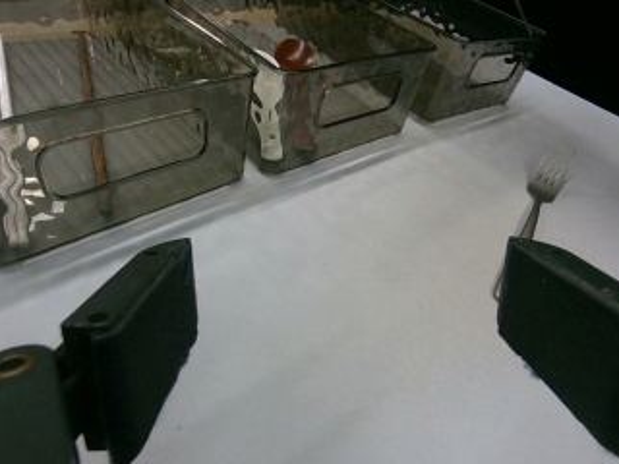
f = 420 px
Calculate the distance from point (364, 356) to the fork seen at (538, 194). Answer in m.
roughly 0.228 meters

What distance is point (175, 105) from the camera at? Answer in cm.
roughly 20.8 centimeters

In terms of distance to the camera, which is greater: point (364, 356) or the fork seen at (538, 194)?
the fork seen at (538, 194)

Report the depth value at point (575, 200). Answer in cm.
roughly 34.9 centimeters

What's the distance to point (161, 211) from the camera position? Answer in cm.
roughly 25.0 centimeters

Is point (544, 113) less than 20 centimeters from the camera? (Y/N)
N

